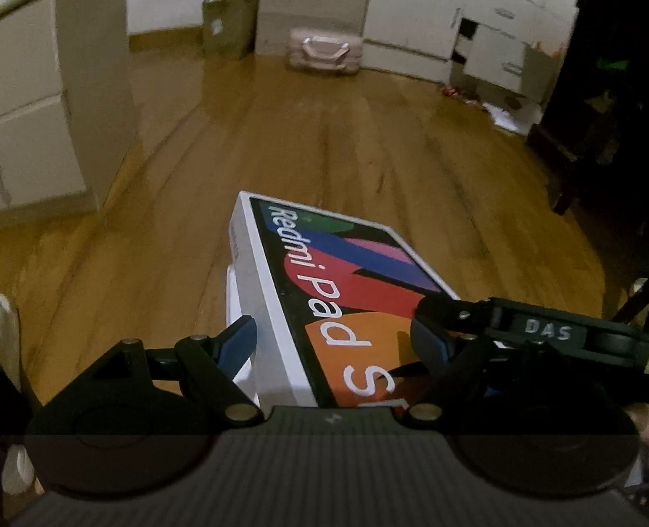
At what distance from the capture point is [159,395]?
2.56 inches

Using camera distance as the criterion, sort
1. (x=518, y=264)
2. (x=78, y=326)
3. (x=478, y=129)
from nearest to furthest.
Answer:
(x=78, y=326)
(x=518, y=264)
(x=478, y=129)

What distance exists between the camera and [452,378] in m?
0.076

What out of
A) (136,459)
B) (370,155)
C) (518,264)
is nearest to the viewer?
(136,459)

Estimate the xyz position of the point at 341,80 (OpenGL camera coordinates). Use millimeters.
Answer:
(52, 626, -939)

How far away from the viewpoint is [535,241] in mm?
466

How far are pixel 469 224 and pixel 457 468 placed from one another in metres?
0.486

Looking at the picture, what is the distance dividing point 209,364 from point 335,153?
1.762 ft

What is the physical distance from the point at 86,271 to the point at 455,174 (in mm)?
655

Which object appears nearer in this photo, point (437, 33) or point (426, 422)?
point (426, 422)

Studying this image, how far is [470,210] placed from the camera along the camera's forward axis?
1.622 ft

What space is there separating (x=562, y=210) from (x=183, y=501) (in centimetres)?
77.9

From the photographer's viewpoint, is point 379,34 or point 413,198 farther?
point 379,34

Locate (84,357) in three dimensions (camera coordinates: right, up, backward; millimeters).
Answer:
(-250, -98, -241)

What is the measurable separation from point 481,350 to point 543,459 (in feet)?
0.176

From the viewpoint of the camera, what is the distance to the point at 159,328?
28.2cm

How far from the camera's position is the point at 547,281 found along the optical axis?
39.9 cm

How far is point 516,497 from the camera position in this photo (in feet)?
0.109

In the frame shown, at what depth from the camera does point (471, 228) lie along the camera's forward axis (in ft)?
1.516

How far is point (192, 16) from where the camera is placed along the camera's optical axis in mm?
904

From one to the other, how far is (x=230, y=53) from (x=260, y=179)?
957mm

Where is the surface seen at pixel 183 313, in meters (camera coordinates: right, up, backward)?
(-0.146, -0.051, -0.299)

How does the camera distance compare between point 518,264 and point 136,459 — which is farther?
point 518,264
